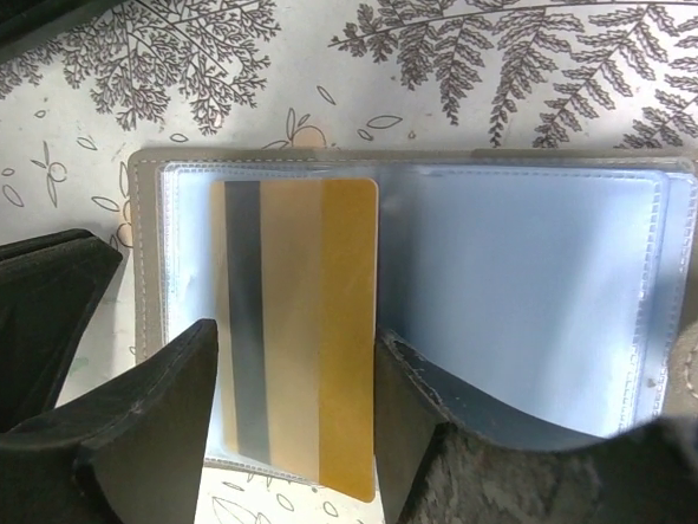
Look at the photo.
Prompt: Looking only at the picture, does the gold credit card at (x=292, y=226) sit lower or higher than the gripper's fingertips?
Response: higher

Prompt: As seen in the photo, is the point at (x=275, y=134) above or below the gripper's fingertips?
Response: above

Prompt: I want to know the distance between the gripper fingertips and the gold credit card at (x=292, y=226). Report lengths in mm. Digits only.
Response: 33

